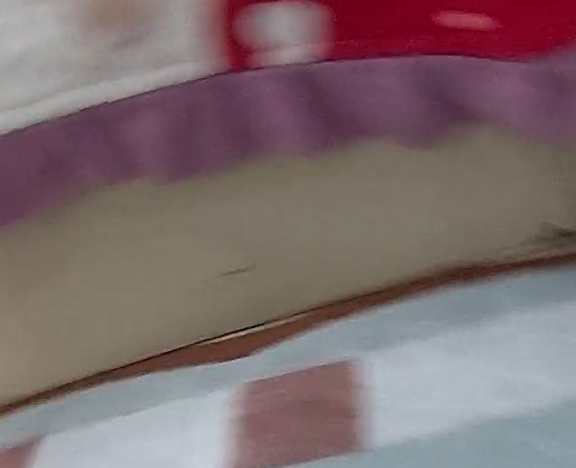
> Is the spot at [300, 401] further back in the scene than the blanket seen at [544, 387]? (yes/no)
yes
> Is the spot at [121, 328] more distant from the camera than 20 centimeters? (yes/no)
yes
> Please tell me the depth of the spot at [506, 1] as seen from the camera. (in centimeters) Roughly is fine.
roughly 25 centimeters
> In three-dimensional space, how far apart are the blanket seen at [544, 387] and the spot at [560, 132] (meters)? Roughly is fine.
roughly 0.11 meters
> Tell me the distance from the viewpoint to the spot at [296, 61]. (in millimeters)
roughly 285 millimeters
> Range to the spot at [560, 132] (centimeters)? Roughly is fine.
roughly 27 centimeters
